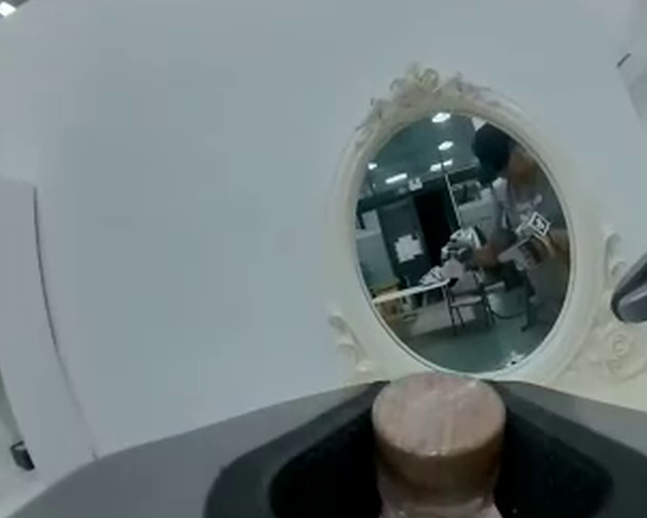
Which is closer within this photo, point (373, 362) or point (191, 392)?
point (373, 362)

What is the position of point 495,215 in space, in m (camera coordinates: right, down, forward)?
(0.329, -0.083, 0.560)

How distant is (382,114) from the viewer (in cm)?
57.7

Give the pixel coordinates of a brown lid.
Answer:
[442,433]

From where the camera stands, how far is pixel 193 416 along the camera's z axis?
2.848 ft

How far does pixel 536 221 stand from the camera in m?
0.52

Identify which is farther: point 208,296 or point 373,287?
point 208,296

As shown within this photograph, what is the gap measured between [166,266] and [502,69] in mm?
922

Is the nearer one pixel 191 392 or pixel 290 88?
pixel 290 88

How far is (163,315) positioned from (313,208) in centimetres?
51.7

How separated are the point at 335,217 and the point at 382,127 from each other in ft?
0.65

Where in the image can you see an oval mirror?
(457, 240)

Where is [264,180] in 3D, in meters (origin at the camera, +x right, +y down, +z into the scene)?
(-0.131, -0.166, 0.718)

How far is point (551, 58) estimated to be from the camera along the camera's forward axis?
1.579 ft

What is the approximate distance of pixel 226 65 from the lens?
30.26 inches

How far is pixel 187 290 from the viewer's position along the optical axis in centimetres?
83.3

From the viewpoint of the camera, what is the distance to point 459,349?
0.60m

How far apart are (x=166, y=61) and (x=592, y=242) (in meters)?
1.18

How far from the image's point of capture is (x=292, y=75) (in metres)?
0.69
